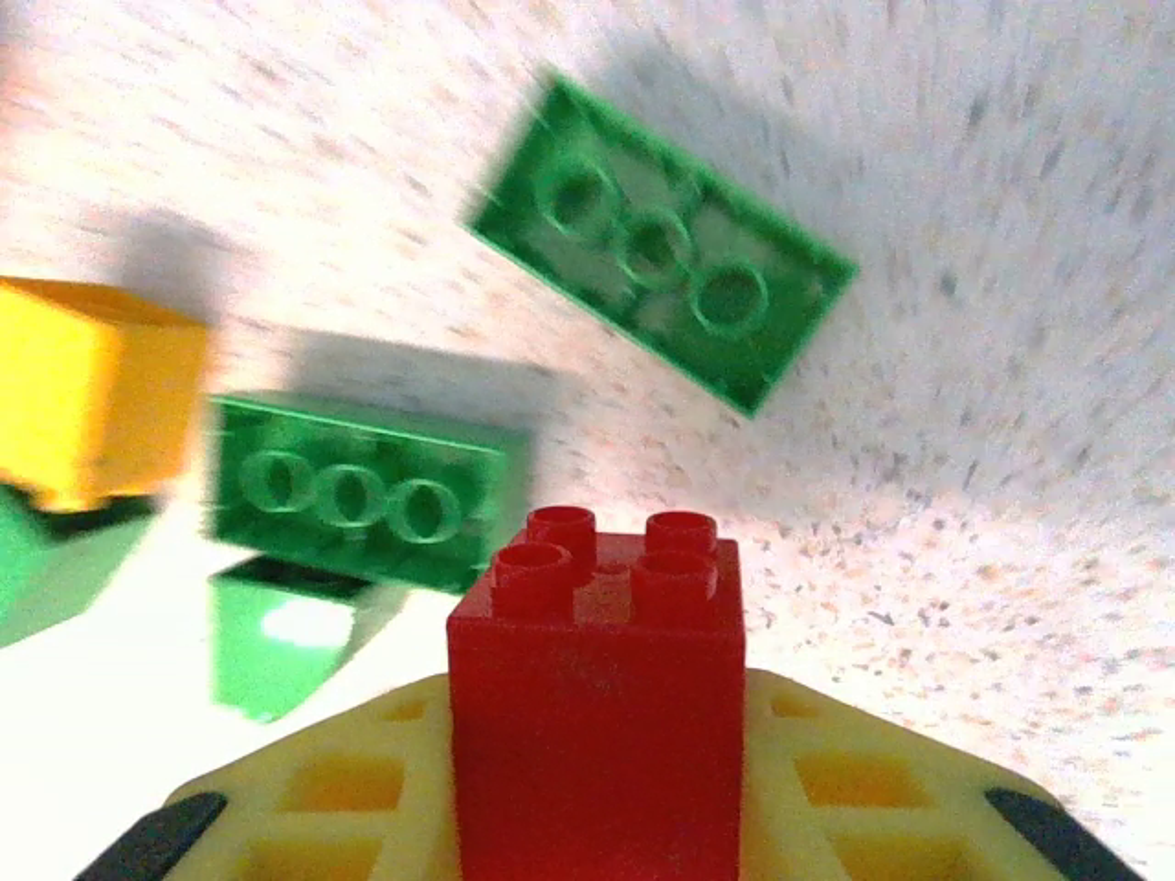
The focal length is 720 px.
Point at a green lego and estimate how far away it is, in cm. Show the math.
Position in the image: (621, 221)
Opposite edges: (517, 150), (804, 342)
Apparent size = √((804 − 517)² + (342 − 150)²) = 345 px
Physical size ≈ 6.3 cm
Distance from the camera = focal length × physical size / apparent size = 720 × 6.3 / 345 = 13.1 cm
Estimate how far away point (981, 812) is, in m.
0.059
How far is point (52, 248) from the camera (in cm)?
17.3
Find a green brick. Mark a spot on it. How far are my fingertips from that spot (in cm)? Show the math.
Where the fingertips would meet: at (601, 714), depth ≈ 9.3 cm
Green brick: at (283, 615), depth ≈ 14.1 cm
Ahead = object depth − fingertip depth = 14.1 − 9.3 = 4.8 cm
Right of the fingertips ≈ -6.2 cm
Down from the fingertips ≈ -0.2 cm
Total distance = √(ahead² + right² + down²) = √(4.8² + (-6.2)² + (-0.2)²) = 7.8 cm
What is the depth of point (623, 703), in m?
0.068
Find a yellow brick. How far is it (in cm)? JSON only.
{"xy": [103, 366], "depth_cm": 14.1}
